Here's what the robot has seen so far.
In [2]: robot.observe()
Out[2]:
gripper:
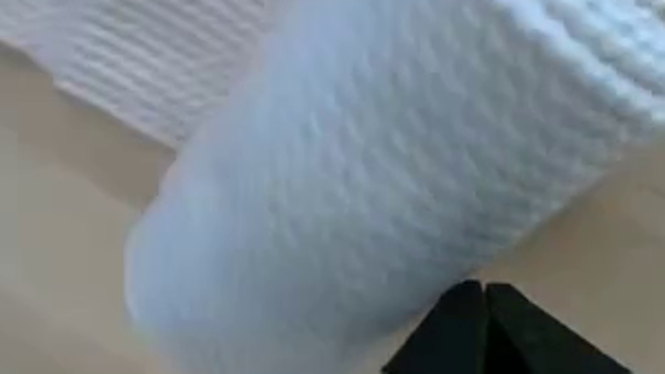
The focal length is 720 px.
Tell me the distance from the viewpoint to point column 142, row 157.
Estimated at 0.155 m.
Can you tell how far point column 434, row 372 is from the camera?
Estimated at 0.074 m.
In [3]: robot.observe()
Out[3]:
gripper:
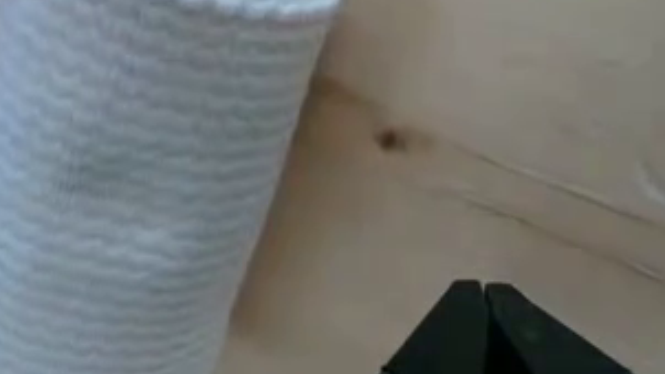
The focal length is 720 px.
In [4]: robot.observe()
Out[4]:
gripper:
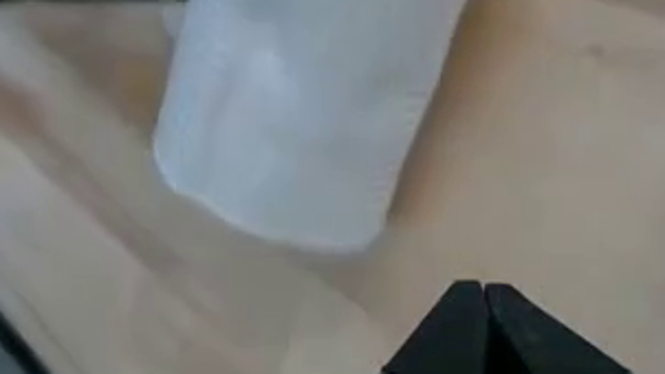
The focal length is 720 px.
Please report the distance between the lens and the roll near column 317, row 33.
Roughly 0.138 m.
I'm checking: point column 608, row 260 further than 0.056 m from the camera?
Yes.
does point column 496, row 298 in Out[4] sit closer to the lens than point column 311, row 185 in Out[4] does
Yes.
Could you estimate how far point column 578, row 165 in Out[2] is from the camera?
I'd say 0.099 m.
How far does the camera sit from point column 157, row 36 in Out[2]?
Point column 157, row 36 in Out[2] sits about 0.141 m away.
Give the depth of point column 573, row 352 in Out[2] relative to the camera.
Close to 0.077 m.
